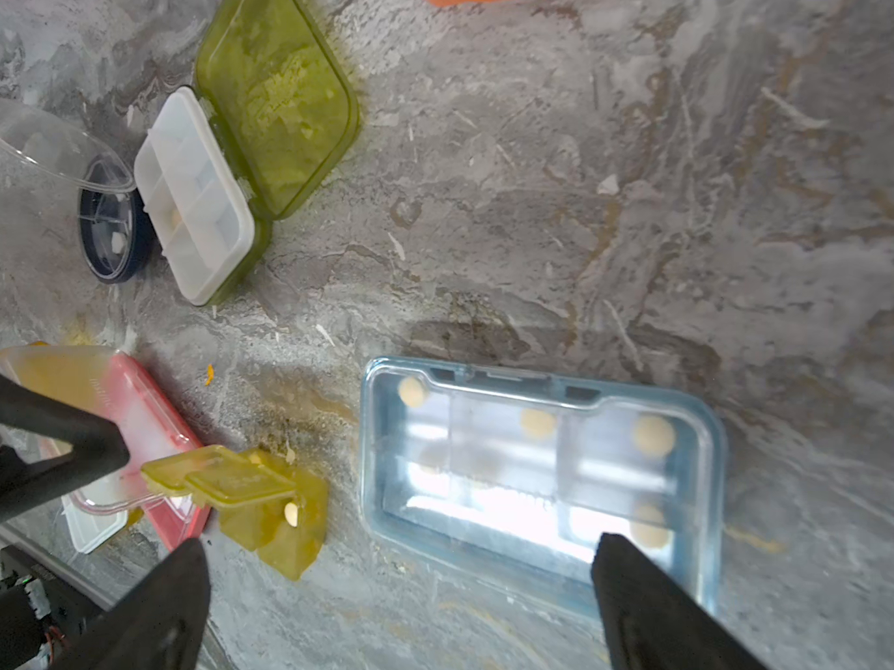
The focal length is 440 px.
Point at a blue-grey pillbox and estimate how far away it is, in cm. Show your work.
Position in the image: (542, 469)
Edges: (359, 470), (721, 512)
Apparent size = √((721 - 359)² + (512 - 470)²) = 364 px
True size ≈ 11.7 cm
Distance from the camera = focal length × true size / apparent size = 440 × 11.7 / 364 = 14.1 cm
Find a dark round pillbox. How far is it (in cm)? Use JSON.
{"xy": [111, 234], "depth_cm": 26.8}
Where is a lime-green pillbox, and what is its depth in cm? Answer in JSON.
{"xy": [279, 83], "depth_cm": 20.8}
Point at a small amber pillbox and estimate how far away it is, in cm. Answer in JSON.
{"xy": [279, 523], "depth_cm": 20.5}
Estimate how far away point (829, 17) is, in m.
0.110
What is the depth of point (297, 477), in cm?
20.8
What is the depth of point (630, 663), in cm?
8.3
